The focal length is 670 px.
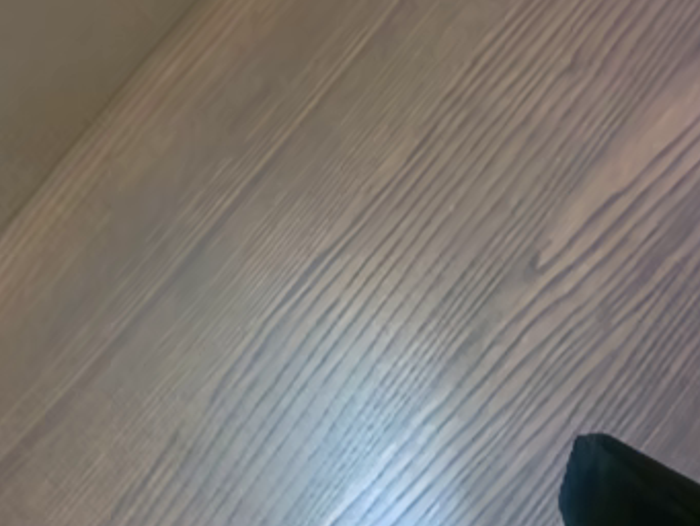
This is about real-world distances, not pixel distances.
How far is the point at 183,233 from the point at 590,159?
0.976 ft

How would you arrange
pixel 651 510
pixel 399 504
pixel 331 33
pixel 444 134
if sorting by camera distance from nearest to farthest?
pixel 651 510
pixel 399 504
pixel 444 134
pixel 331 33

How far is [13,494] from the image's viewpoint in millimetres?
480

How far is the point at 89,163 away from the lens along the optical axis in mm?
557

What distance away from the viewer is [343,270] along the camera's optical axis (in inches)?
19.06

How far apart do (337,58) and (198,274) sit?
0.207 m

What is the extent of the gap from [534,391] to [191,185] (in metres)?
0.293

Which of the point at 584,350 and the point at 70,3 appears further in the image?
the point at 70,3

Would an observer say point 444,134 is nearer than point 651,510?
No

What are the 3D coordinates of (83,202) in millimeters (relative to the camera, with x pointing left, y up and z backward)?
(231, 52, -546)

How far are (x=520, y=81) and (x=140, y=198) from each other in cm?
30.8

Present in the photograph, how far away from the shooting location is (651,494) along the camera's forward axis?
3.18 inches

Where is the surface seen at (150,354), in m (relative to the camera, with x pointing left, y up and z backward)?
(0.151, -0.070, -0.493)

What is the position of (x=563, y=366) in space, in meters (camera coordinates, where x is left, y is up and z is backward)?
(-0.128, -0.063, -0.440)

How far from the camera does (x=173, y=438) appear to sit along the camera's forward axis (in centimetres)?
47.1

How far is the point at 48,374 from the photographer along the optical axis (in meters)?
0.504

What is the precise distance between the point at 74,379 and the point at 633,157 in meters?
0.431

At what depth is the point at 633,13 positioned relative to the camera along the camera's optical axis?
19.76 inches

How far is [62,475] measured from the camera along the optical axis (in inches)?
18.82

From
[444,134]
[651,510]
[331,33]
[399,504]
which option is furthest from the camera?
[331,33]

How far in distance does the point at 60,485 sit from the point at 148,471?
0.242 ft

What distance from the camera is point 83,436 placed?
0.484 metres

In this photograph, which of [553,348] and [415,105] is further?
[415,105]
